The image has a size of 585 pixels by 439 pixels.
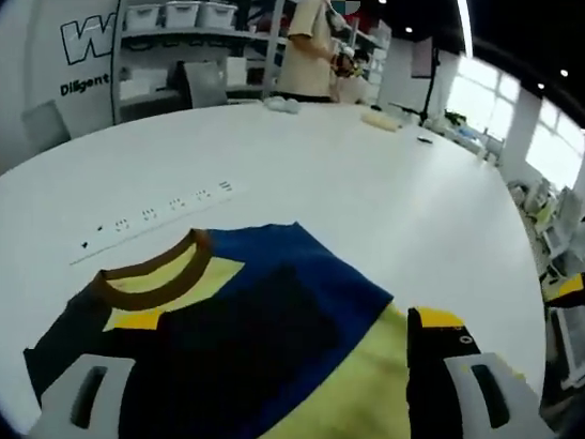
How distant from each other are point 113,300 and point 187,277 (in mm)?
80

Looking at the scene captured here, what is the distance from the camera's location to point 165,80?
5.180ft

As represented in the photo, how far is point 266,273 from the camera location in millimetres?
214

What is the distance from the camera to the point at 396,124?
1042 mm

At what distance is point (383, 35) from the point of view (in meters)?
3.198

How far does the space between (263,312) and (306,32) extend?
1.289 m

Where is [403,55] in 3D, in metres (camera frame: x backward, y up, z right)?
(-3.629, 3.640, 2.511)

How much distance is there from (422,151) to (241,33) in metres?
1.870

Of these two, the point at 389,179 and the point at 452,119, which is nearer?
the point at 389,179

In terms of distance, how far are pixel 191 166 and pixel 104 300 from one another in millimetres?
286

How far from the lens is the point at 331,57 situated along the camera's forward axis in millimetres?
1050

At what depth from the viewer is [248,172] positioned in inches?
15.05

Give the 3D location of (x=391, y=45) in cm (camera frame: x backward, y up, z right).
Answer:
(-375.0, 402.0, 234.4)

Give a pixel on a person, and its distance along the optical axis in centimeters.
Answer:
(312, 46), 98.6 centimeters

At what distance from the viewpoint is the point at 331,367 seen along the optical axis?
15.0 centimetres

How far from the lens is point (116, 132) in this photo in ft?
1.640

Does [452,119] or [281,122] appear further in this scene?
[452,119]
